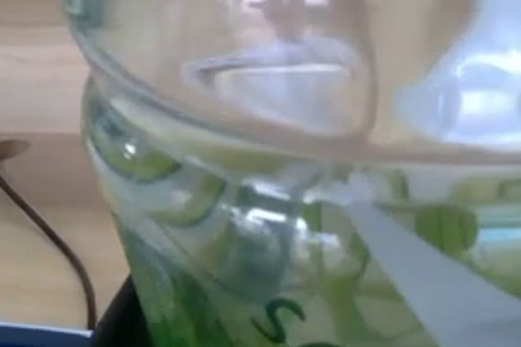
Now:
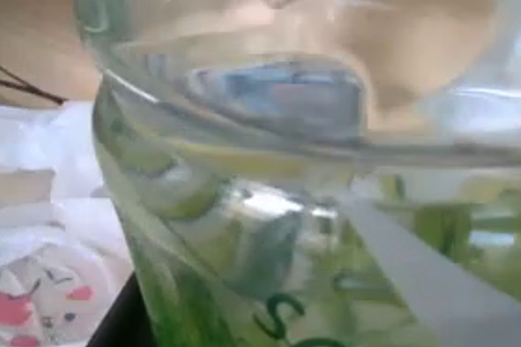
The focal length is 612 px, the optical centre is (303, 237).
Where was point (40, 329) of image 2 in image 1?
out of view
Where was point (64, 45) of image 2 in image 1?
out of view
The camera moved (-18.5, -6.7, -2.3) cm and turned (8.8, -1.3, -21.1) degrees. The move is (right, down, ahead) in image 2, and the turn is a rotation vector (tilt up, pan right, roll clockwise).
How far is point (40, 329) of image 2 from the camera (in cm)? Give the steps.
Same point in image 1: out of view, so can't triangulate
Depth: about 35.8 cm
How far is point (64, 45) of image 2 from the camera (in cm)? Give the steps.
Same point in image 1: out of view, so can't triangulate
Depth: about 64.3 cm
